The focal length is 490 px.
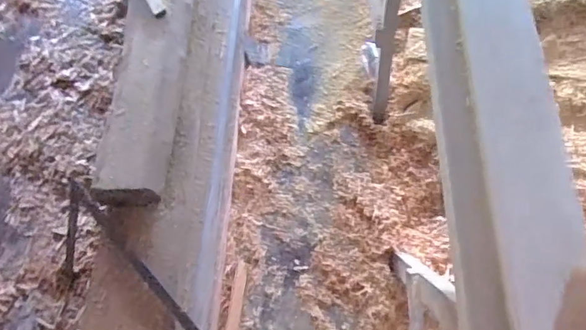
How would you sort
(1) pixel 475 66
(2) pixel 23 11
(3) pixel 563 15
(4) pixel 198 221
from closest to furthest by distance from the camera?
(1) pixel 475 66 → (4) pixel 198 221 → (3) pixel 563 15 → (2) pixel 23 11

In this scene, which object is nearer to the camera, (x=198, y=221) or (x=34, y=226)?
(x=198, y=221)

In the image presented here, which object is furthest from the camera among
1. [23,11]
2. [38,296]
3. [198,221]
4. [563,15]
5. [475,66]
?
[23,11]

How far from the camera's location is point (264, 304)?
1339 millimetres

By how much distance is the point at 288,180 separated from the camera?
149.5cm

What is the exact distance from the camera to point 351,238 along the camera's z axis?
1.41 m

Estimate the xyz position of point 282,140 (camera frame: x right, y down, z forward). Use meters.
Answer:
(-0.031, -0.078, 1.556)

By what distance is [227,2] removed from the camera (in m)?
1.45

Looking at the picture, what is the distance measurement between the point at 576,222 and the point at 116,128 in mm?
905

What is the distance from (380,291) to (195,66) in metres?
0.79

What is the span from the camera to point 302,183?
149.4cm

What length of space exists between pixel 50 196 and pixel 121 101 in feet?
1.72

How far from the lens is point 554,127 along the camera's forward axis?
0.61m

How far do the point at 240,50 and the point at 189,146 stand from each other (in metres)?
0.59

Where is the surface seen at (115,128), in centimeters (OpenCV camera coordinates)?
(-38.7, -7.9, 109.2)

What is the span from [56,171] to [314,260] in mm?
812

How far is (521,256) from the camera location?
0.57m

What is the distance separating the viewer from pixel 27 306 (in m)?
1.34

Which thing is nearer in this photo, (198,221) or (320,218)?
(198,221)

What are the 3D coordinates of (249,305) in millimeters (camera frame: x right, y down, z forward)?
(-118, 379, 1333)

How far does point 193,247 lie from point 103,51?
2.979 feet

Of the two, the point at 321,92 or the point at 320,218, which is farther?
the point at 321,92

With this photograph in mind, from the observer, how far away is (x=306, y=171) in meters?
1.51
